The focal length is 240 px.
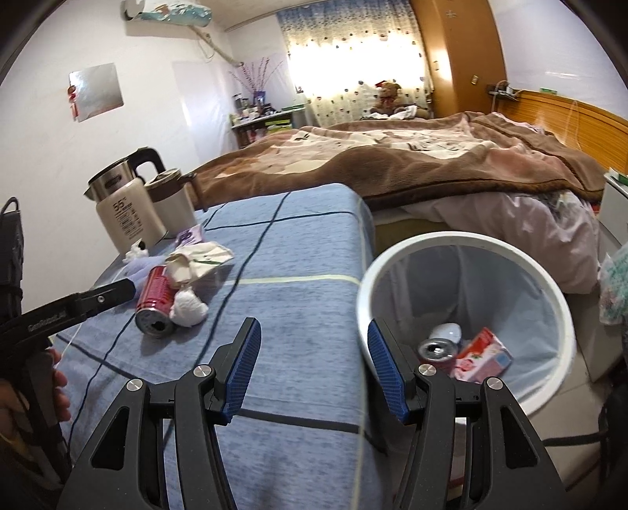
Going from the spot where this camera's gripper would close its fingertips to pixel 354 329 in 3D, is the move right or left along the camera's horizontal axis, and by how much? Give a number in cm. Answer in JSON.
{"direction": "right", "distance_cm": 3.6}

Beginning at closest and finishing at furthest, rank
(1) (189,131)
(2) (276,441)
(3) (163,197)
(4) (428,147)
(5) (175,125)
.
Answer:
(2) (276,441)
(3) (163,197)
(4) (428,147)
(5) (175,125)
(1) (189,131)

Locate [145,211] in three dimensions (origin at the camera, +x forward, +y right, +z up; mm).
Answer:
(435, -371, 117)

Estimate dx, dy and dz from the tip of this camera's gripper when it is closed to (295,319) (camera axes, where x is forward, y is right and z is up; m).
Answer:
(0.096, -0.017, -0.016)

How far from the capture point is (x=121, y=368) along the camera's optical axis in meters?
0.201

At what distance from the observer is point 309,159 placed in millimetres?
929

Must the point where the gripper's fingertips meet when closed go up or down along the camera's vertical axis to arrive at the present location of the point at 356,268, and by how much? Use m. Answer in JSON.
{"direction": "up", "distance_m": 0.031}

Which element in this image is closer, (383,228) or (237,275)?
(237,275)

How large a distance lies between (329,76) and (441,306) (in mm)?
2729

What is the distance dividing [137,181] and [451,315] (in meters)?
0.666

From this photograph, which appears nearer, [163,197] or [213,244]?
[213,244]

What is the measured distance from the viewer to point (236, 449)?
13.1 cm

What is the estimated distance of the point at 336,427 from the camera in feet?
0.457

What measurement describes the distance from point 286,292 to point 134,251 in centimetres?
34.7

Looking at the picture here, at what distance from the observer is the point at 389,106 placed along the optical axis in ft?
6.622

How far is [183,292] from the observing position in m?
0.234

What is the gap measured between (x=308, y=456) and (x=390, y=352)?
105mm

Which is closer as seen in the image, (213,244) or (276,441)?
(276,441)

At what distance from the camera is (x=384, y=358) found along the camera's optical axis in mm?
90

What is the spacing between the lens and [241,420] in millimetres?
151

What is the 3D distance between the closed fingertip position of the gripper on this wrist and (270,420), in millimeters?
87

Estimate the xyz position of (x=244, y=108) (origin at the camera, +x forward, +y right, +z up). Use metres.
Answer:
(2.242, -0.768, 1.753)

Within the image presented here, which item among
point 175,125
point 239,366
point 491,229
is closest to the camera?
point 239,366

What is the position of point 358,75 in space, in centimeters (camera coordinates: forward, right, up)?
(198.7, 49.7, 203.6)

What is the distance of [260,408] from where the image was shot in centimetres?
15.8

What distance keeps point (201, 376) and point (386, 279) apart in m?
0.228

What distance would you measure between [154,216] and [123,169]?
0.458 ft
